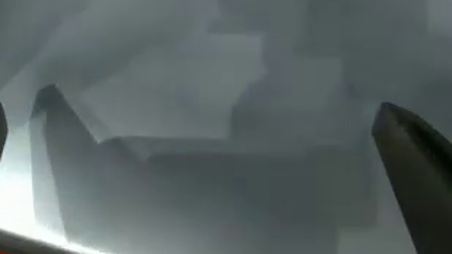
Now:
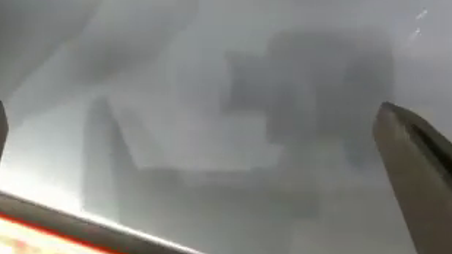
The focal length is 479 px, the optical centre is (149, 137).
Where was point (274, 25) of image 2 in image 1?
out of view
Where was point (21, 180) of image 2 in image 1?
out of view
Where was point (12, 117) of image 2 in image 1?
out of view
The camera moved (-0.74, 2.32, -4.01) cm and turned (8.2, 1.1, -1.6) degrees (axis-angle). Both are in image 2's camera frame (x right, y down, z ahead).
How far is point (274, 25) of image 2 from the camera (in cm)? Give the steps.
In image 1: out of view, so can't triangulate
Depth ≈ 20.2 cm
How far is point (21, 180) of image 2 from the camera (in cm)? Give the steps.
In image 1: out of view, so can't triangulate
Depth ≈ 18.9 cm
